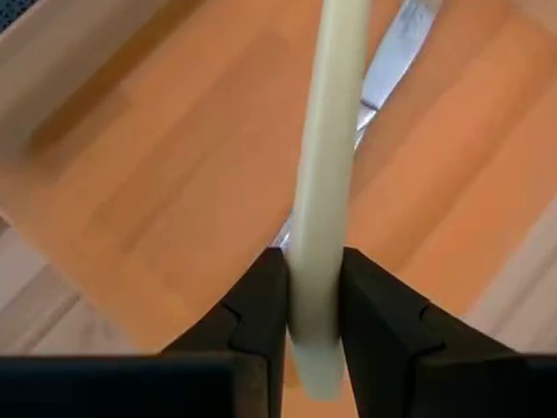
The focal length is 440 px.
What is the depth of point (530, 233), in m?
0.210
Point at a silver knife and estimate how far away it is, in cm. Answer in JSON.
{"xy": [404, 39], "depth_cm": 21.7}
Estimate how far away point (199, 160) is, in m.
0.209
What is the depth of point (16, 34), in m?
0.157
